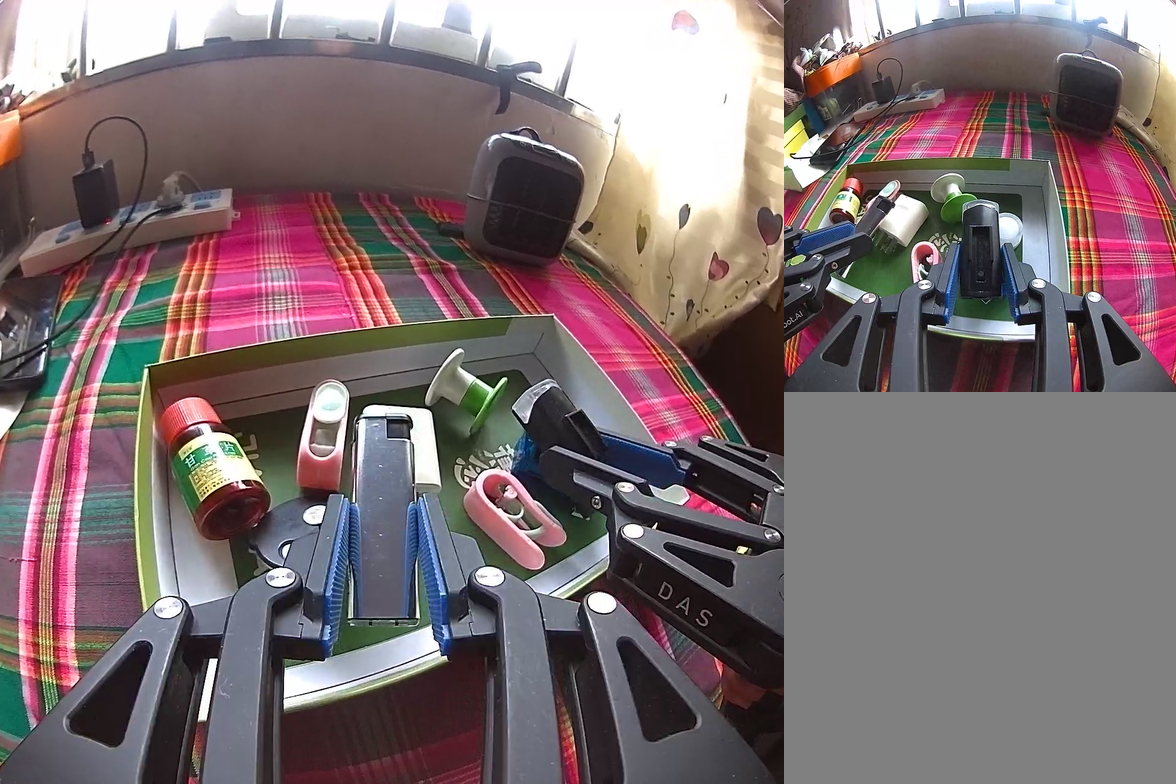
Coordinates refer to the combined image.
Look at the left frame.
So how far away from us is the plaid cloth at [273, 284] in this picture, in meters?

Roughly 0.255 m.

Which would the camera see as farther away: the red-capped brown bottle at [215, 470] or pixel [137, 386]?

Pixel [137, 386].

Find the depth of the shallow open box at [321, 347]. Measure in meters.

Roughly 0.178 m.

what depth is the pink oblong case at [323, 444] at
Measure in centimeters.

Roughly 15.1 cm.

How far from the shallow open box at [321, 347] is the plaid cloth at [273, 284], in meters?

Roughly 0.110 m.

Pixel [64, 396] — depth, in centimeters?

Roughly 16.0 cm.

